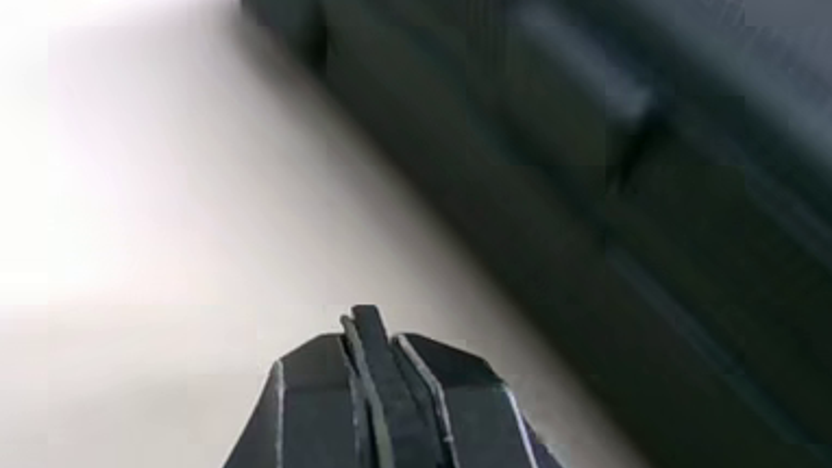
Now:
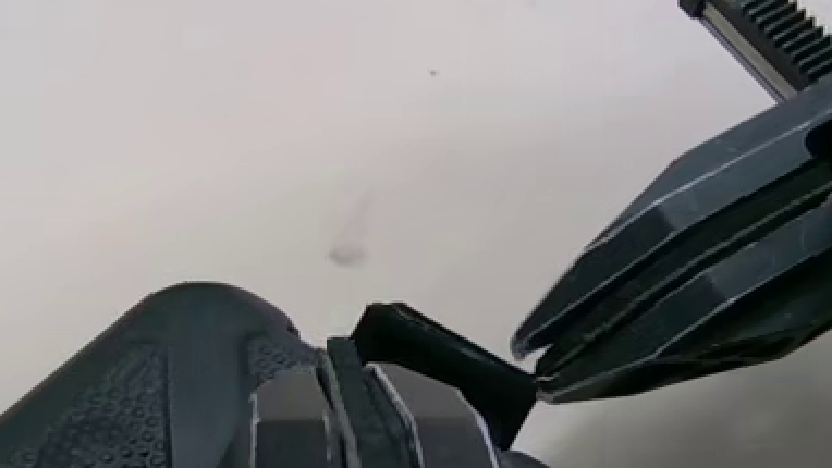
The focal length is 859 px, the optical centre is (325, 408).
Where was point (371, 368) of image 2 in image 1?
on the gripper
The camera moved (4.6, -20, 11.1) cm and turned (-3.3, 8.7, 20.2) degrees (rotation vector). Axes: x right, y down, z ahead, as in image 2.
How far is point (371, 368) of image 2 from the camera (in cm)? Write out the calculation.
Match in image 1: it moves with the camera, so can't triangulate
Depth by eye ≈ 8.9 cm
